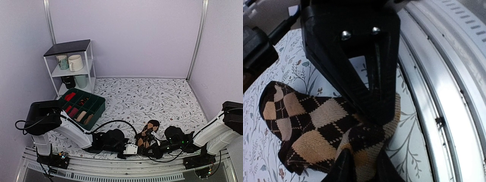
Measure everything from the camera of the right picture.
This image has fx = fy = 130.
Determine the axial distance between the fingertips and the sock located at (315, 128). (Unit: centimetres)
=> Around 2.1 centimetres to go.
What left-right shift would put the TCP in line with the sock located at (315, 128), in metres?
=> It comes to 0.045 metres left.
